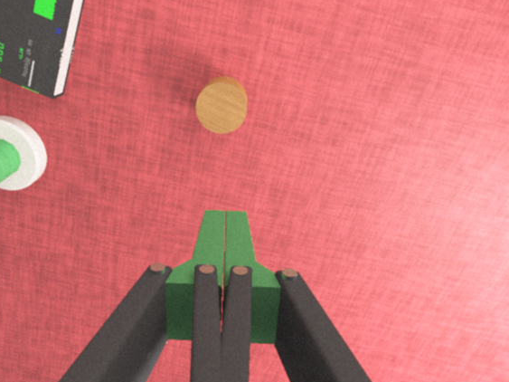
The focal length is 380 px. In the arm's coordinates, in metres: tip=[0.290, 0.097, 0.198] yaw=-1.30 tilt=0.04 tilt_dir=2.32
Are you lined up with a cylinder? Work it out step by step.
Cylinder: at (221, 105)
Going straight down, the gripper lands at: (238, 107)
Gap right in the picture ≈ -0.017 m
Gap up in the picture ≈ 0.002 m
Picture right, in the arm's axes = (cos(yaw), sin(yaw)) = (cos(-1.30), sin(-1.30)) = (0.267, -0.964)
Picture up, in the arm's axes = (-sin(yaw), cos(yaw)) = (0.964, 0.267)
Move = gap right × picture right + gap up × picture up = -0.017 × (0.267, -0.964) + 0.002 × (0.964, 0.267) = (-0.003, 0.017) m
Target = tip + move = (0.290, 0.097) + (-0.003, 0.017) = (0.287, 0.114) m
Length of the move = √((-0.003)² + 0.017²) = 0.017 m
Lined up (within 0.02 m)? 0.017 < 0.02, so yes
